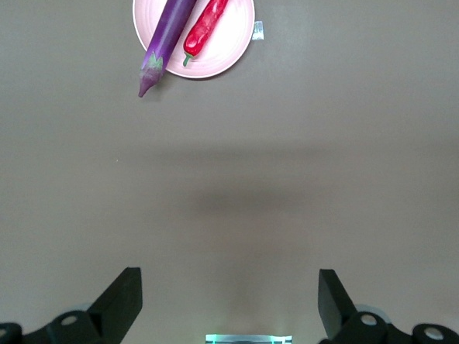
How far should the hand move laterally to line up with the chili at [211, 15]? Roughly is fine. Say it as you would aloud. left fifty-four millimetres
How far should the hand move laterally to line up with the eggplant at [172, 26]? Roughly is fine. Say it as you would aloud. left one hundred twelve millimetres
how far forward must the claw go to be level with the eggplant at [172, 26]
Roughly is fine. Say it as you would aloud. three hundred twenty-four millimetres
How far vertically does the eggplant at [172, 26] sit from the gripper's forward line, in the gripper's own frame? Roughly is fine. Say it as you would aloud. up two hundred forty-five millimetres
